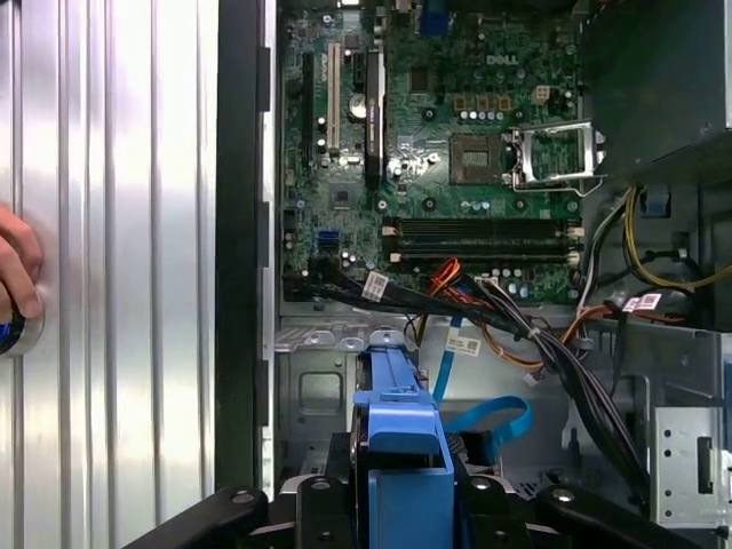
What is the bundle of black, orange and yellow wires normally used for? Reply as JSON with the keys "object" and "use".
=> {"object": "bundle of wires", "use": "carrying power and signals between parts"}
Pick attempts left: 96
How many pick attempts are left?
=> There are 96 pick attempts left.
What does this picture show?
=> A gripper holds a blue plastic part over an open Dell computer case with a green motherboard and bundles of cables inside, while a person's hand shows at the left edge.
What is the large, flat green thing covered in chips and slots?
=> A computer motherboard
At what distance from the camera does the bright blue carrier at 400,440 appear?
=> 11cm
